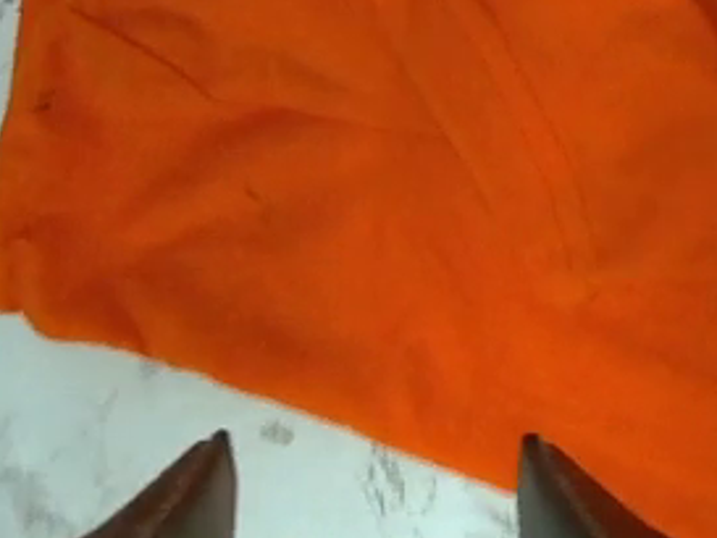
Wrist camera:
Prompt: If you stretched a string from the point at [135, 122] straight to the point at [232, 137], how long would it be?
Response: 3.0cm

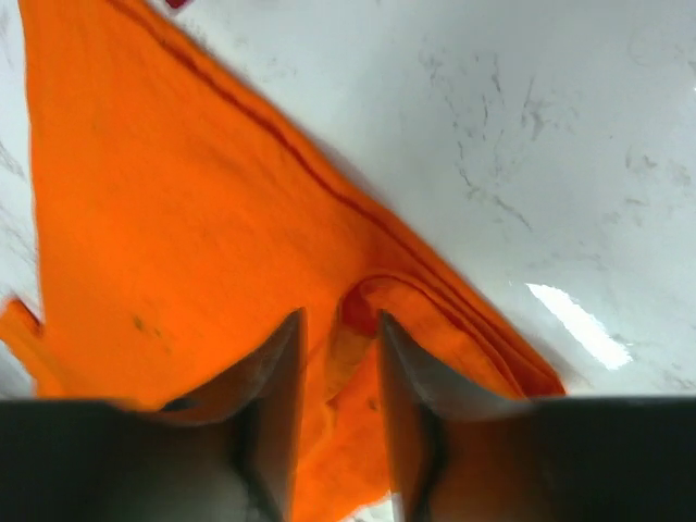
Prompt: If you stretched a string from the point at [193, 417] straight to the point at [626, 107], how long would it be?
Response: 12.2cm

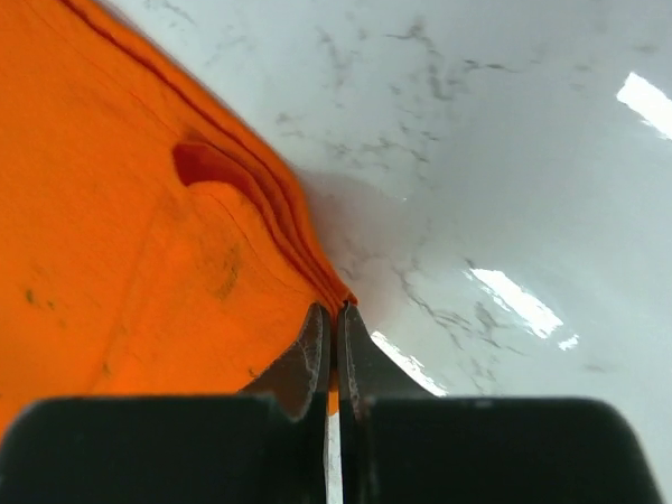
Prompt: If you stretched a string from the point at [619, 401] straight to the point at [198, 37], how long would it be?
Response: 19.6cm

